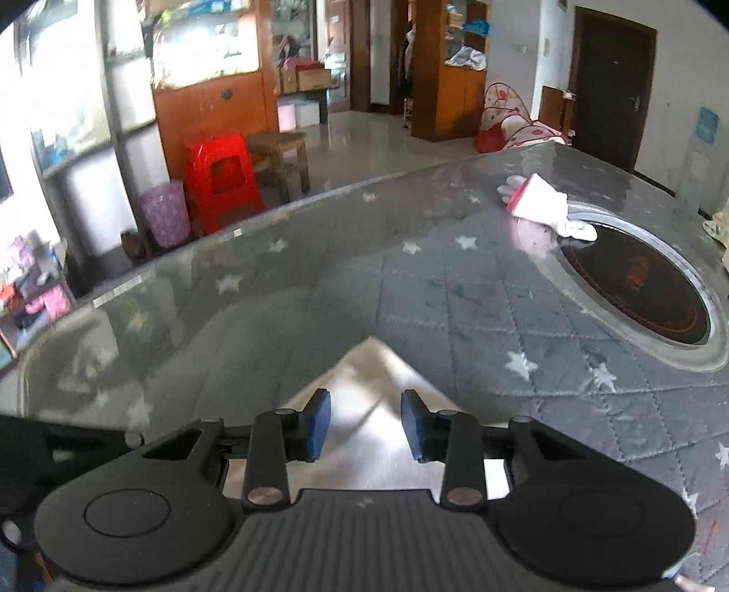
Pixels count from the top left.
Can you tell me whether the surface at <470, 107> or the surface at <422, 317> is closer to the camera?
the surface at <422, 317>

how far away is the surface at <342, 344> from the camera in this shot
0.22 m

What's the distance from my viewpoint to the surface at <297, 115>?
3.31 m

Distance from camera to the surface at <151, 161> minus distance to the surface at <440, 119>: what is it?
-1.48 m

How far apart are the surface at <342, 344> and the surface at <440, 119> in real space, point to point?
3.35 m

